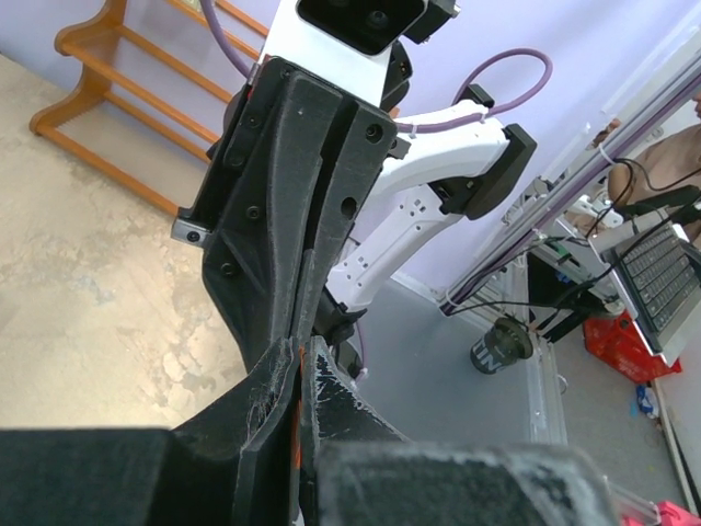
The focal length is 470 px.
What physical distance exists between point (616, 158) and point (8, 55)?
3.598 feet

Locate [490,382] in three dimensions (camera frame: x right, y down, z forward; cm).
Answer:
(26.7, 23.1, 91.7)

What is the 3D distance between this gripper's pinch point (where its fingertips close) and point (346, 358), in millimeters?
608

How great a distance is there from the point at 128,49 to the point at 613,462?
100.75 inches

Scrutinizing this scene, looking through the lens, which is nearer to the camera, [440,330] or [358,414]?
[358,414]

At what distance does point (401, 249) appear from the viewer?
624mm

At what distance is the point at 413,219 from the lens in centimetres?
60.4

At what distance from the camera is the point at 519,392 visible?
0.943 meters

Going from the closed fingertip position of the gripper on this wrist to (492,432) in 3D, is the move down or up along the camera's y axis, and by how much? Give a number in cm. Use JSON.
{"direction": "down", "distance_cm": 27.2}

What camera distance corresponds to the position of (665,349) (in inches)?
24.59

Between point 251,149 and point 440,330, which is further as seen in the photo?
point 440,330

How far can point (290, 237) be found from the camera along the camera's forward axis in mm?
178

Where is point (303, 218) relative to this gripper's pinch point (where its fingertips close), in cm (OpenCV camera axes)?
(-0.3, -4.4, 3.5)

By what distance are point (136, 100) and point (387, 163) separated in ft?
2.266

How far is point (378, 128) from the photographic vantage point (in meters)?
0.200

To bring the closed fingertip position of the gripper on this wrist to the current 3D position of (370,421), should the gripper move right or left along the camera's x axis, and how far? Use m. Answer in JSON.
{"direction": "right", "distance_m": 0.019}

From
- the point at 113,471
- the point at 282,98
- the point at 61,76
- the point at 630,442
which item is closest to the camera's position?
the point at 113,471

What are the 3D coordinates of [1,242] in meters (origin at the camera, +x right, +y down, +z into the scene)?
(-0.470, -0.027, 0.605)

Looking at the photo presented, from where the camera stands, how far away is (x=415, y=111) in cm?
82.7

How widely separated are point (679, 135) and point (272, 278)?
1.732 meters

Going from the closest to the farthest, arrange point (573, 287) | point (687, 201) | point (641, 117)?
point (641, 117), point (687, 201), point (573, 287)

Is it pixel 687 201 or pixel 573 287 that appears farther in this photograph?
pixel 573 287

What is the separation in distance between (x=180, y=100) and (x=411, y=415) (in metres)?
0.683

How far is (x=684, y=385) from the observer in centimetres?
267.9

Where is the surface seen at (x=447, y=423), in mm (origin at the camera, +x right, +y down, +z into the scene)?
(163, 271, 801)

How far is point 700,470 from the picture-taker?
2386 millimetres

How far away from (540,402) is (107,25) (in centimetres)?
103.9
